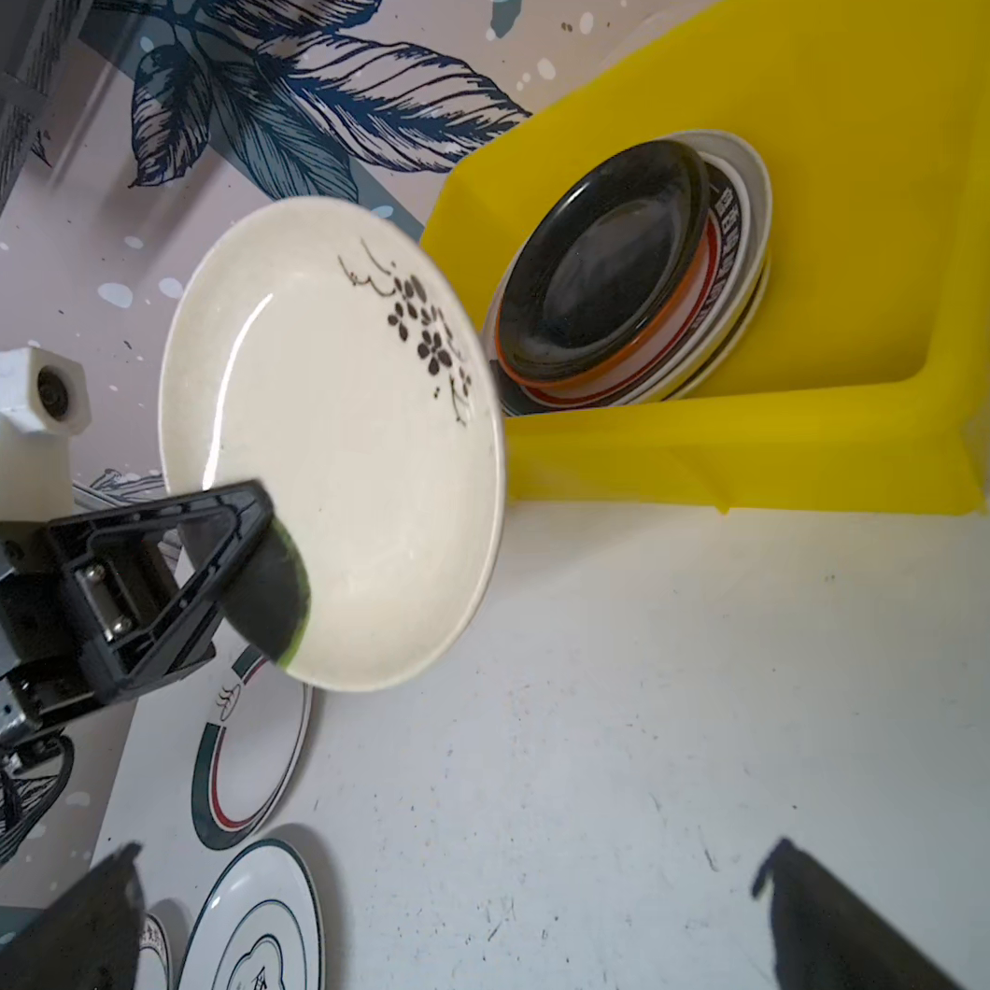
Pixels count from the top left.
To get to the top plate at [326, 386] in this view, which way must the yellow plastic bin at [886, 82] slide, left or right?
left
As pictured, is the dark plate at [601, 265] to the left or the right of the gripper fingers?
right
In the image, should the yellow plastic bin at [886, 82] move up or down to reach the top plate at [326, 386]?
down
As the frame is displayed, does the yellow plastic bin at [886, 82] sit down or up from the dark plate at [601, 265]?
up
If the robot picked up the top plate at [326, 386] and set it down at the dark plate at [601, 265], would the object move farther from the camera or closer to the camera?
farther
